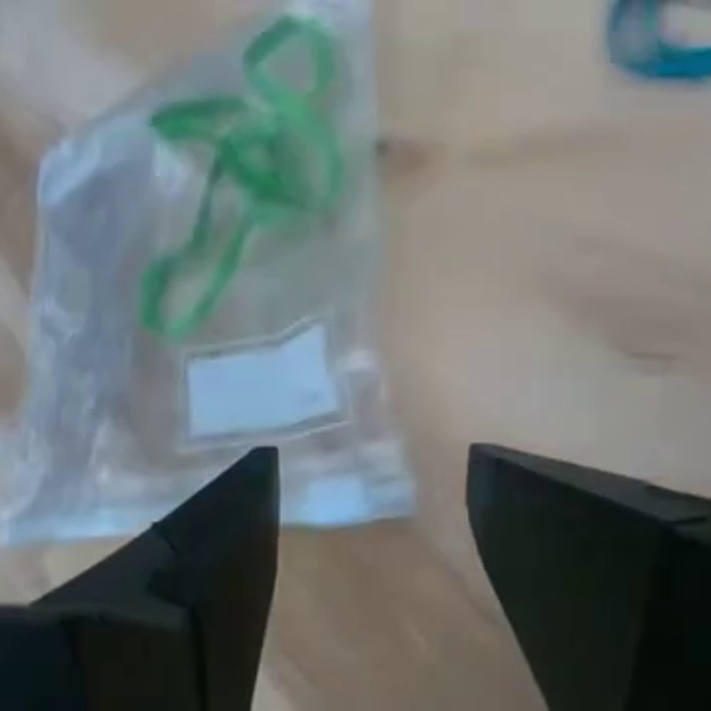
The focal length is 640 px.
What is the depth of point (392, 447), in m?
0.149
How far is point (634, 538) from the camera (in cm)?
6.3
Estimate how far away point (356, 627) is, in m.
0.145
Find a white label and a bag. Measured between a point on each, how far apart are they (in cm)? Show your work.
White label: at (259, 388), depth: about 17.8 cm
Bag: at (202, 352), depth: about 19.5 cm
Gap in the image plane: about 2.1 cm
Depth gap = 19.5 - 17.8 = 1.7 cm
Total distance = sqrt(gap in the image plane^2 + depth gap^2) = sqrt(2.1^2 + 1.7^2) = 2.7 cm
